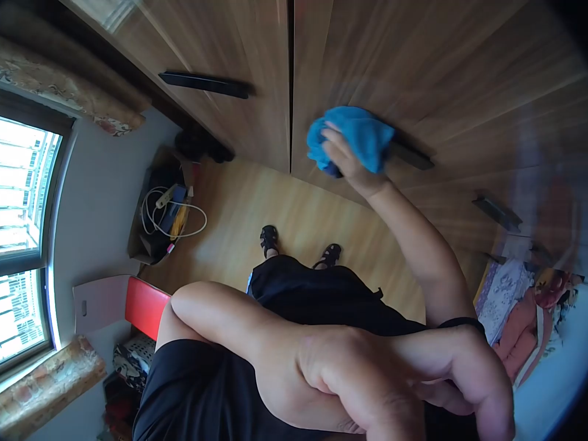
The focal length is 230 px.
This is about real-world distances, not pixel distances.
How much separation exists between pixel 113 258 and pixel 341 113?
1.33 m

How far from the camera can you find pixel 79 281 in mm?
689

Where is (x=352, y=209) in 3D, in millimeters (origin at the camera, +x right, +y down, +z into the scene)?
(402, -73, 1525)

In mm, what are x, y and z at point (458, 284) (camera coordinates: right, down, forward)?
(288, 110, 307)

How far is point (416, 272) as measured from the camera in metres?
0.37

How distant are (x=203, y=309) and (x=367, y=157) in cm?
32.6

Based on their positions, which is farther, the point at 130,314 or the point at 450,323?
the point at 130,314

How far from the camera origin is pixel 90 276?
766 mm

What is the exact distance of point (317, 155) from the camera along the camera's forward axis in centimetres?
43.0

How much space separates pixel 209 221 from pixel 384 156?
4.433 feet

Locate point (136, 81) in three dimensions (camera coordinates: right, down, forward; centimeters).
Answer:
(-77.7, -70.7, 77.4)

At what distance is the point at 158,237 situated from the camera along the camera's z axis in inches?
46.98

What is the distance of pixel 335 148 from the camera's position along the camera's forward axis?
0.37 metres

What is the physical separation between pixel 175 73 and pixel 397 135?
47.9cm

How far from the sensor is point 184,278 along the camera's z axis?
1496 millimetres

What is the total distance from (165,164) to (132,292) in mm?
823

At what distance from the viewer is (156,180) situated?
114.7 centimetres

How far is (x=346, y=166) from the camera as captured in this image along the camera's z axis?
37.8 cm

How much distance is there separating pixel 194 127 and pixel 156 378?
1.50 metres
